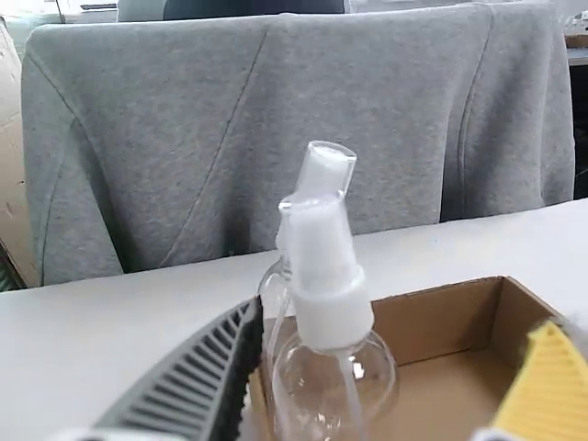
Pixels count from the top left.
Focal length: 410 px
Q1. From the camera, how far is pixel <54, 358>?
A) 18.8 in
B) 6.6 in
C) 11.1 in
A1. C

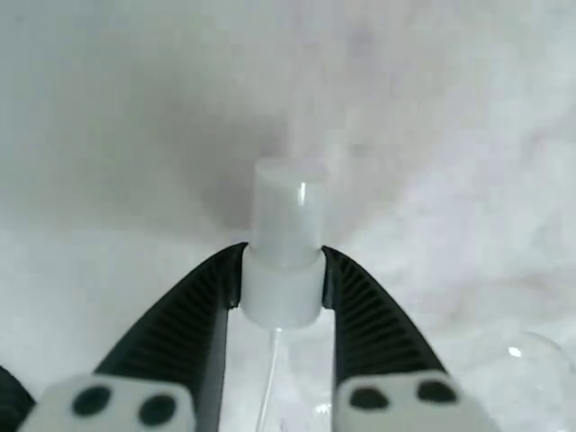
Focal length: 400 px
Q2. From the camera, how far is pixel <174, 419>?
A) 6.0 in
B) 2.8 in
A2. B

